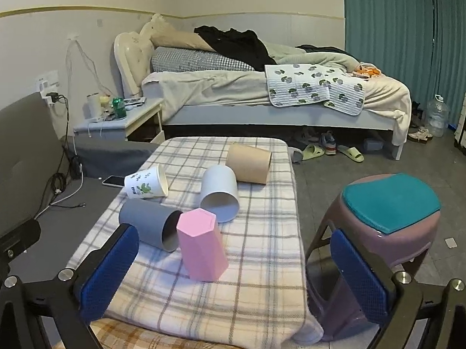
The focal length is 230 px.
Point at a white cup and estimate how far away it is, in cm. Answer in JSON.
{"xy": [219, 192], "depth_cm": 37.8}
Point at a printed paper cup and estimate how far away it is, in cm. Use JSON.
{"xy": [146, 186], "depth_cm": 43.9}
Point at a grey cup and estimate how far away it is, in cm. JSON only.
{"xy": [149, 224], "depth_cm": 32.4}
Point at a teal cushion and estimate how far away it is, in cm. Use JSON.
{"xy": [381, 226], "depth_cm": 41.3}
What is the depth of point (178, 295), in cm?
27.6
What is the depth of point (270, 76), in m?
1.405
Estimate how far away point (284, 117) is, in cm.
146.9
